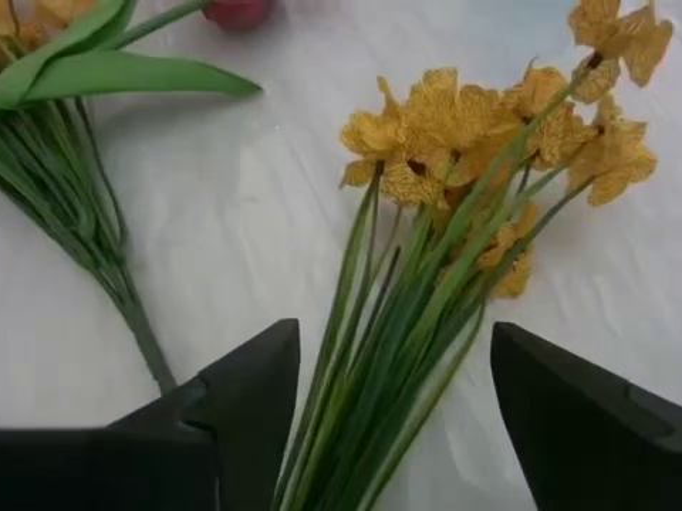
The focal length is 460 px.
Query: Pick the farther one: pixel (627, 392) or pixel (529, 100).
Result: pixel (529, 100)
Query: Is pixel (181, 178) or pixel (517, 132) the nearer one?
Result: pixel (517, 132)
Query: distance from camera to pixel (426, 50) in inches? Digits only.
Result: 8.6
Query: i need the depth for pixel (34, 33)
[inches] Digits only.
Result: 8.2
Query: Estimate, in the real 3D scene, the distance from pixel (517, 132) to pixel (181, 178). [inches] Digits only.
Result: 5.0
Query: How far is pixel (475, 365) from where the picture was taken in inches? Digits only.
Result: 5.8
